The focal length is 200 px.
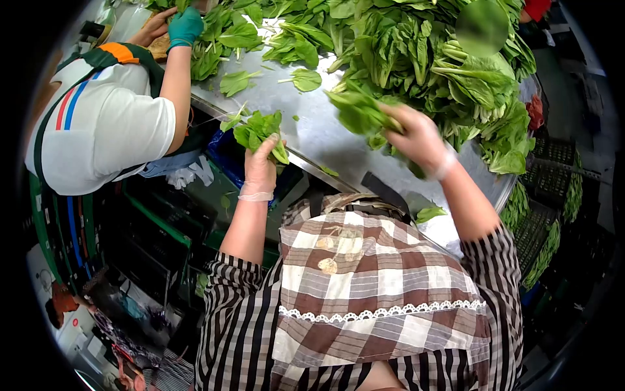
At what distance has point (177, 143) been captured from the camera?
0.959ft

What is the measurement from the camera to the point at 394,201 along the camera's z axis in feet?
1.204

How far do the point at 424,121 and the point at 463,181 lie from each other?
0.115 metres

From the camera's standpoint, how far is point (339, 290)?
187 mm

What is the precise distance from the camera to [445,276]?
7.23 inches

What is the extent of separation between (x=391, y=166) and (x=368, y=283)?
0.398 meters

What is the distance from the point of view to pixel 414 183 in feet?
1.781

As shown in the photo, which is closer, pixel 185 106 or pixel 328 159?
pixel 185 106

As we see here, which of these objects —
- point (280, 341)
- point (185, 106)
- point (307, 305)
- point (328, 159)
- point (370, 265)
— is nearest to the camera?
point (280, 341)

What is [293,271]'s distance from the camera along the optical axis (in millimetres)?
207

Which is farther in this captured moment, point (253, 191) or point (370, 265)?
point (253, 191)

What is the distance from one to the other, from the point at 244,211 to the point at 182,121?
21.3cm

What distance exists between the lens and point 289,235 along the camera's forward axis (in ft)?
0.860

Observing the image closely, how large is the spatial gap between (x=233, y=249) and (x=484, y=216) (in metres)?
0.442

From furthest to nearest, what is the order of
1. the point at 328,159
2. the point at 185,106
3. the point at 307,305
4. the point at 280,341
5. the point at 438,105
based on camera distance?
the point at 328,159 → the point at 438,105 → the point at 185,106 → the point at 307,305 → the point at 280,341

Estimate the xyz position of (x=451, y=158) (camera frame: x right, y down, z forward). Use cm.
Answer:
(20.9, -6.5, 27.3)

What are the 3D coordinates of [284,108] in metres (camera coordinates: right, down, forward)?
(-0.094, -0.218, 0.445)

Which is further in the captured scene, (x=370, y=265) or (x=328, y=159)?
(x=328, y=159)

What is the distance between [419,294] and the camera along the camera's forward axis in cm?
17.4

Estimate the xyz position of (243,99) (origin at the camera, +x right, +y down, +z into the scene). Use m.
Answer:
(-0.199, -0.243, 0.420)

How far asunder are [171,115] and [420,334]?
0.456 metres

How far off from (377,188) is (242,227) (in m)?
0.263

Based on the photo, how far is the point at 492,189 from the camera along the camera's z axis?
1.785 ft
